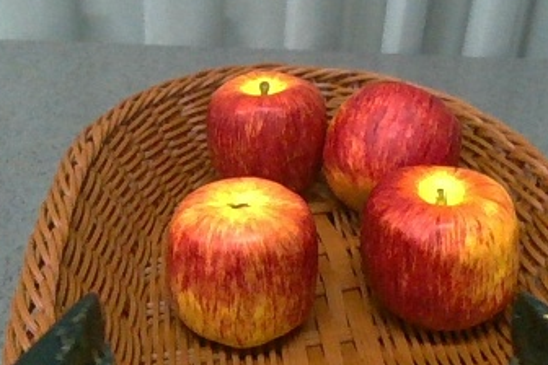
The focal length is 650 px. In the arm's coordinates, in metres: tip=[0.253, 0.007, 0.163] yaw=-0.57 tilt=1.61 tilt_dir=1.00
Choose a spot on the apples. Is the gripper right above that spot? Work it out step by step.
Apples: pixel (240, 259)
Going straight down, the gripper lands: below the picture
Gap right in the picture ~ -0.004 m
Gap up in the picture ~ 0.125 m
Picture right, in the arm's axes = (cos(yaw), sin(yaw)) = (cos(-0.57), sin(-0.57)) = (0.842, -0.540)
Picture up, in the arm's axes = (-sin(yaw), cos(yaw)) = (0.540, 0.842)
Move = gap right * picture right + gap up * picture up = -0.004 * (0.842, -0.540) + 0.125 * (0.540, 0.842) = (0.064, 0.107) m
Target = tip + move = (0.253, 0.007) + (0.064, 0.107) = (0.317, 0.114) m
Distance to move = sqrt(0.064**2 + 0.107**2) = 0.125 m
Lined up (within 0.02 m)? 0.125 >= 0.02, so no
